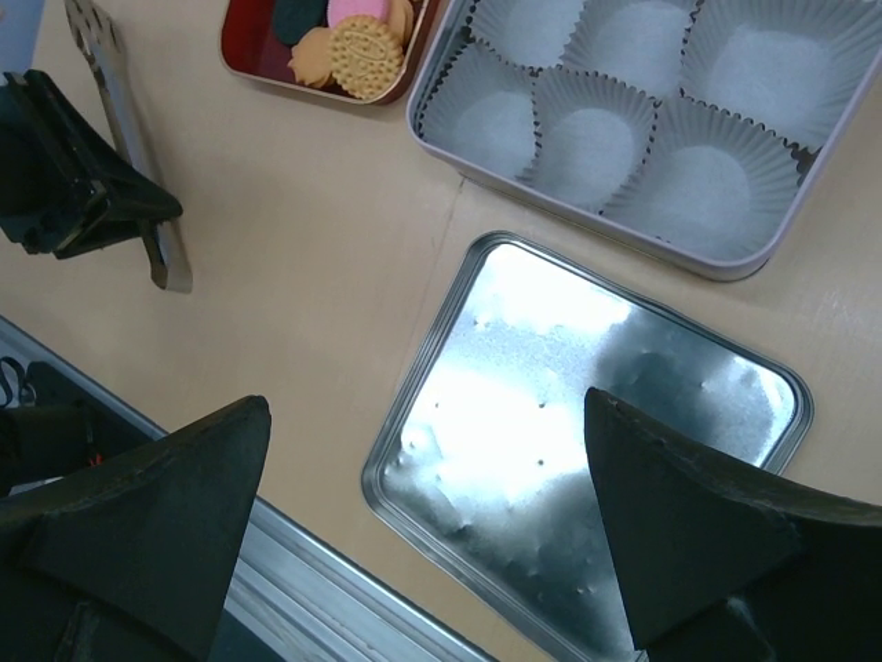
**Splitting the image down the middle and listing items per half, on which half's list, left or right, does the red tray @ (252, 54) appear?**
left

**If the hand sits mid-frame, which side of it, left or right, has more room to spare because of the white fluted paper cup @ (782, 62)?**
left

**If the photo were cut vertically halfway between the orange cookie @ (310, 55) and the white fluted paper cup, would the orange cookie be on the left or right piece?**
left

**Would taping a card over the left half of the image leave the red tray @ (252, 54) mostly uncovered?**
no

